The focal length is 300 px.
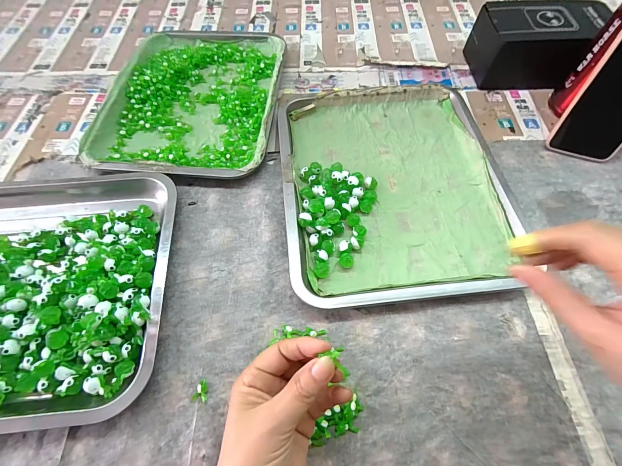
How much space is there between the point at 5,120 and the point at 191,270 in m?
0.395

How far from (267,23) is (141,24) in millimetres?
235

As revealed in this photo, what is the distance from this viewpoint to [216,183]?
15.35 inches

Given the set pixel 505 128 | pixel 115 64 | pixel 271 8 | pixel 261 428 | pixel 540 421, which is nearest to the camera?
pixel 261 428

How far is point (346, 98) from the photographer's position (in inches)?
17.19

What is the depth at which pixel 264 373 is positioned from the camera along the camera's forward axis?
0.213m

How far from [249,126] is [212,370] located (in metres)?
0.308

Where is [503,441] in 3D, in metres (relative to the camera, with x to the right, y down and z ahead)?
(0.161, 0.175, 0.254)

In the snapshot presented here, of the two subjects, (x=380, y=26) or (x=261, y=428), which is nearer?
(x=261, y=428)

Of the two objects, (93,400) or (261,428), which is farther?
(93,400)

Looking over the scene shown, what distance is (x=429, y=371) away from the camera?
281mm

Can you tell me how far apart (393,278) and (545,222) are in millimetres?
199

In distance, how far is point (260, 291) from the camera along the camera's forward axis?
0.317 m

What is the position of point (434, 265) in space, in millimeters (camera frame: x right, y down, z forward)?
(134, 35, 329)

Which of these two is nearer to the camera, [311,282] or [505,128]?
[311,282]

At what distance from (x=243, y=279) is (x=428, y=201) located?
9.34 inches

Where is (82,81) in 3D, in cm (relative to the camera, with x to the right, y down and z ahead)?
(-36.6, -24.4, 48.7)

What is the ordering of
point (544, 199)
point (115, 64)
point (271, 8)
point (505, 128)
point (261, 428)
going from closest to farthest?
point (261, 428) → point (544, 199) → point (505, 128) → point (115, 64) → point (271, 8)

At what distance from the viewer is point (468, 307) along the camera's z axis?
1.008ft

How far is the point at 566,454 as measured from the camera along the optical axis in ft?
0.818

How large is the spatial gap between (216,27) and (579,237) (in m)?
0.631

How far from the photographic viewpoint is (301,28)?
0.551m

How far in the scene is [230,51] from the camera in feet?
1.637
